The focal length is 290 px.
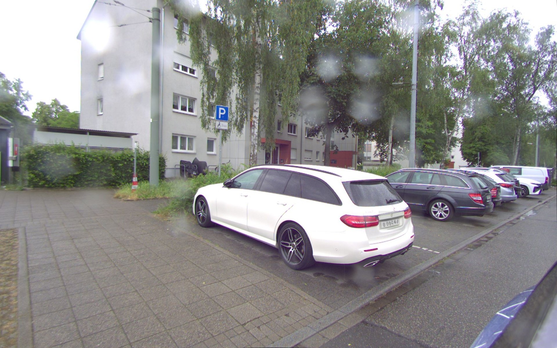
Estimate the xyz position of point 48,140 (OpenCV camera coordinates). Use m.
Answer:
(-9.26, -1.19, 11.78)

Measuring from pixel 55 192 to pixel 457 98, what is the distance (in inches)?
1208

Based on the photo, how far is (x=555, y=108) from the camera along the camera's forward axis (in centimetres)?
2880

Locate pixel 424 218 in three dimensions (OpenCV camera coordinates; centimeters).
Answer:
(440, 135, 849)

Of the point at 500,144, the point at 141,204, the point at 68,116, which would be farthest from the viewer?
the point at 500,144

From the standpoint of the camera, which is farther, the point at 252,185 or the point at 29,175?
the point at 29,175

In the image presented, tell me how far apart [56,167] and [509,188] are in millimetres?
17610

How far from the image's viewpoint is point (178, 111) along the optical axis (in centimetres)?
1960

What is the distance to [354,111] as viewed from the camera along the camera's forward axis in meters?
24.5

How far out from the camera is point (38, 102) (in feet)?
215

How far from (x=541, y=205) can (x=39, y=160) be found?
20770 mm

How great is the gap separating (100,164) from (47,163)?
68.0 inches

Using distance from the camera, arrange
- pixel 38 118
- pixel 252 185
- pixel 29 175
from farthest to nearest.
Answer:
pixel 38 118 > pixel 29 175 > pixel 252 185

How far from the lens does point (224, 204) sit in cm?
571

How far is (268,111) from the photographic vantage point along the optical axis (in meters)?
13.5

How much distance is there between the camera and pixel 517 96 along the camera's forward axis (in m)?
28.9

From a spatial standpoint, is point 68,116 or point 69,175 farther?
point 68,116

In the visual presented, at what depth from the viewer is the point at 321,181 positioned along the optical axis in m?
4.16

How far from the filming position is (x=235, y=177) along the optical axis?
19.1ft

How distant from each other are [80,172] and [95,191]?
1476mm

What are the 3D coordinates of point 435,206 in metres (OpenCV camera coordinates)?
(4.72, 1.01, 8.47)

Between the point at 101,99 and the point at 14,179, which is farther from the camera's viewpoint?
the point at 101,99

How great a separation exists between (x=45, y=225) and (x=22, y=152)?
23.4 ft
